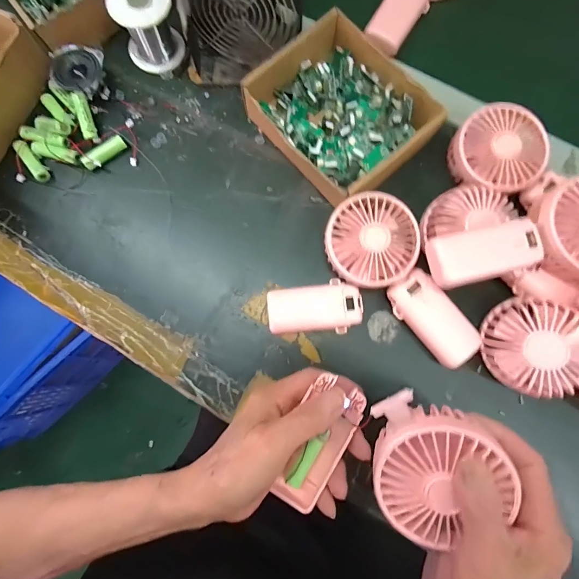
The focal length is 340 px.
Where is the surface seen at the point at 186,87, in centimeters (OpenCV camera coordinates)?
(-12.1, -23.8, 39.4)

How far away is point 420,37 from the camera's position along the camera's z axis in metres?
0.69

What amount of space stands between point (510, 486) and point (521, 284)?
19.6 cm

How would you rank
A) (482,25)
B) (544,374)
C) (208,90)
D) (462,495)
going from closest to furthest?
(462,495), (544,374), (208,90), (482,25)

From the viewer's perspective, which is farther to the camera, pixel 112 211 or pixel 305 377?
pixel 112 211

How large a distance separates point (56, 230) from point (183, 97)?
8.18 inches

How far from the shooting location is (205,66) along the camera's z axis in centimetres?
39.7

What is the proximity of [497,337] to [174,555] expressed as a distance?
355mm

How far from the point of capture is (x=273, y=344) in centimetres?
35.5

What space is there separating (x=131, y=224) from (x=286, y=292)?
7.47 inches

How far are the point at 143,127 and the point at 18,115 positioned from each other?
13.7cm

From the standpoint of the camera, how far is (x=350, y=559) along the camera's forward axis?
336mm

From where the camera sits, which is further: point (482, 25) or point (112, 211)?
point (482, 25)

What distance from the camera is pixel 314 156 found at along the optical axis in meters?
0.36

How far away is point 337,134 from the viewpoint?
1.217ft

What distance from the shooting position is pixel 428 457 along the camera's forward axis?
22.9cm

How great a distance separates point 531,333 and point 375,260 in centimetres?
14.8

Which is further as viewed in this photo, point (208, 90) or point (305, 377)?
point (208, 90)

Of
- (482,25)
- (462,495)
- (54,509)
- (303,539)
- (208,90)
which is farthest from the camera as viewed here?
(482,25)

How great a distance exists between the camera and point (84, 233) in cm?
37.5

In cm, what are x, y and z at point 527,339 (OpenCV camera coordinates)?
(20.9, 4.4, 30.6)

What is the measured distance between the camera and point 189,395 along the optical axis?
1.134 ft

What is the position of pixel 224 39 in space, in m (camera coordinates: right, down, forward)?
(-0.072, -0.275, 0.366)
